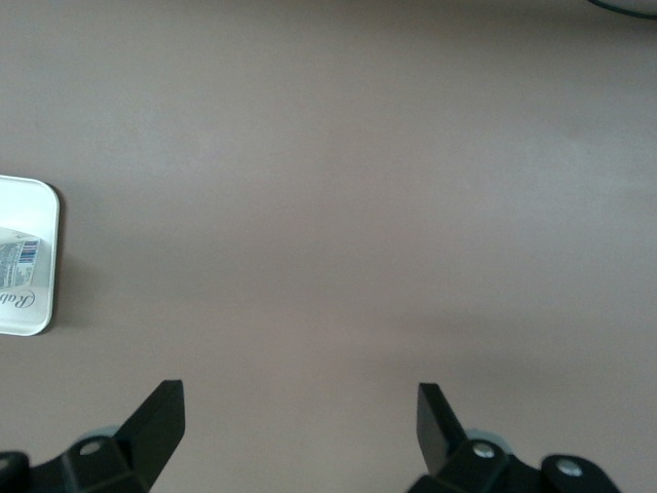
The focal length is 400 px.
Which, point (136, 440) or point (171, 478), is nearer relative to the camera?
point (136, 440)

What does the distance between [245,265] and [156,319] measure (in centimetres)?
15.2

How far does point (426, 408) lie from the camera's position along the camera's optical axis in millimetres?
132

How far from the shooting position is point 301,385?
0.58m

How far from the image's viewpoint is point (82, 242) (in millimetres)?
557

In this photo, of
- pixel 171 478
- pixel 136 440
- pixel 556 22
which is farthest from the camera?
pixel 171 478

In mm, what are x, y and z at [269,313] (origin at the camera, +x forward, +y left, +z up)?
(574, 89, -95)

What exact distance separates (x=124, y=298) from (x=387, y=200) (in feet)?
1.31

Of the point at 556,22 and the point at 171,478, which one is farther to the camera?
the point at 171,478

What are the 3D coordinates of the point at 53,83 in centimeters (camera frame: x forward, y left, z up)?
(53.6, 37.8, 22.4)

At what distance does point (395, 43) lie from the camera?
1.789ft

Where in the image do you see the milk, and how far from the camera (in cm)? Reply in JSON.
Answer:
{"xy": [14, 262], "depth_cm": 52.4}

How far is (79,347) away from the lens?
1.873 ft

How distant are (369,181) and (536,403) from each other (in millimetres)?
419

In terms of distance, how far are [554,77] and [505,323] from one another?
358 mm

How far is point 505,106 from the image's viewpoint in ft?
1.83

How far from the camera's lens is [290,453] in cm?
59.4

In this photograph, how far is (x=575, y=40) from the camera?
553 millimetres
